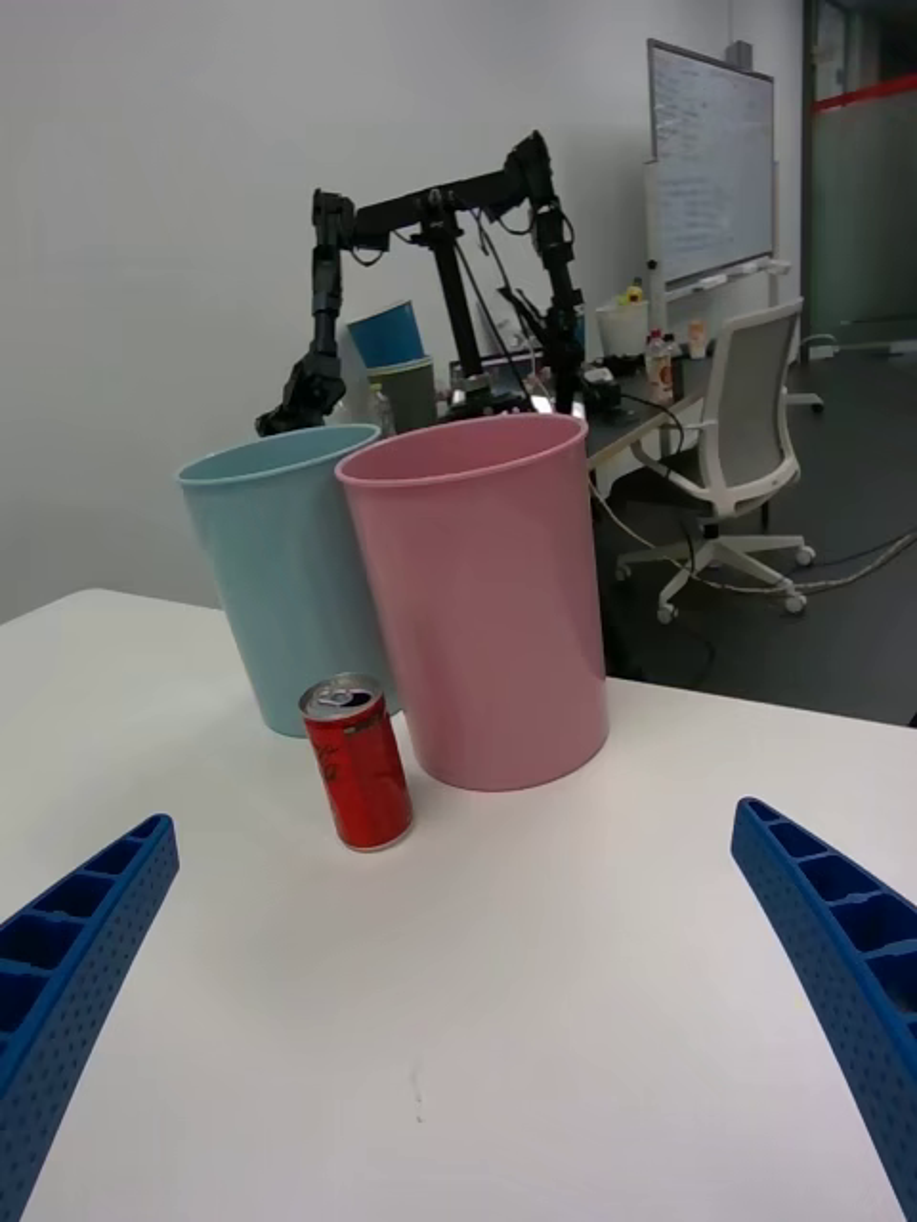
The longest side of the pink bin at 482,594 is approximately two hundred sixty-eight millimetres.
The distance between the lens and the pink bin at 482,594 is four hundred forty-five millimetres.
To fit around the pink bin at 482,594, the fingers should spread one hundred forty-three millimetres.
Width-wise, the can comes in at forty-nine millimetres.
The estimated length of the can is one hundred eleven millimetres.
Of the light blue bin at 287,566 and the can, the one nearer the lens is the can.
